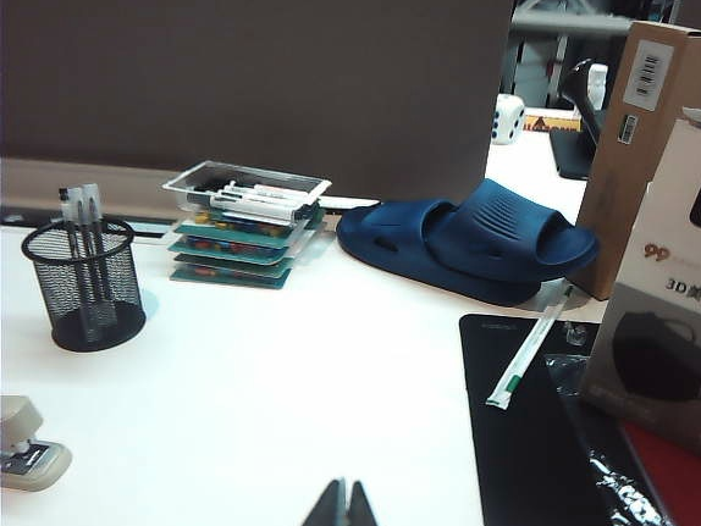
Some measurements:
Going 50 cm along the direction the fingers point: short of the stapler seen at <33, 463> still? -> nope
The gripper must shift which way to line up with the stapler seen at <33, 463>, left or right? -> It's left for the stapler seen at <33, 463>.
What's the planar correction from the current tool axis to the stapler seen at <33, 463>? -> Shift 25.4 cm to the left and 23.7 cm down.
